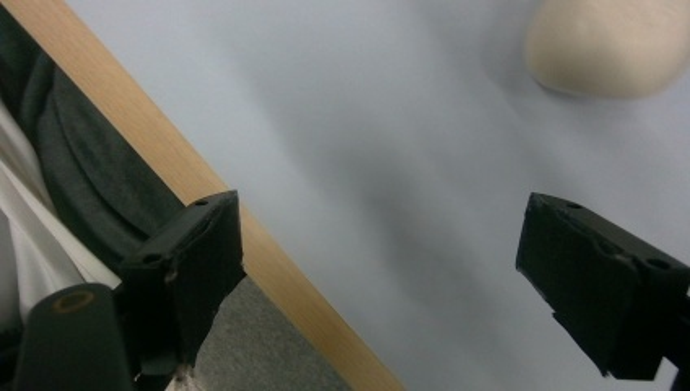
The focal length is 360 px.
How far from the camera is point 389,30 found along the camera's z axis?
139 mm

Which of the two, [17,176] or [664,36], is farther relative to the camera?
[17,176]

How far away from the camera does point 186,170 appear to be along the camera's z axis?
6.48 inches

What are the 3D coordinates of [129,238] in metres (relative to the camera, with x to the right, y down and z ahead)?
(-0.141, 0.029, 0.231)

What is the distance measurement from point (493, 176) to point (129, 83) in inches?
6.42

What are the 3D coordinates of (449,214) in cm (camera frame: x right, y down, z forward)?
(4.5, 0.8, 15.2)

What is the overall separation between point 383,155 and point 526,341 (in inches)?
4.26

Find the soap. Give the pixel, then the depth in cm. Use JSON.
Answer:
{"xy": [607, 44], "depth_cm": 10.6}

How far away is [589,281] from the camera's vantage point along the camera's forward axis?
69 mm

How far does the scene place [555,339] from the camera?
160mm

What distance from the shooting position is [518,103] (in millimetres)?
140

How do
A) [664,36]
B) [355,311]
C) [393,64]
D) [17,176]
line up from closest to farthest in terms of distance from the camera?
[664,36], [393,64], [355,311], [17,176]

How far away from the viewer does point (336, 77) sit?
14.5cm

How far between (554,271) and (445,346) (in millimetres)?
102

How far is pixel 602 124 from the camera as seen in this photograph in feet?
0.456

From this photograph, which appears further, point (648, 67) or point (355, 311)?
point (355, 311)

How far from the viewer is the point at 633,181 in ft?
0.467

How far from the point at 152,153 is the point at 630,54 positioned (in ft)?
0.613
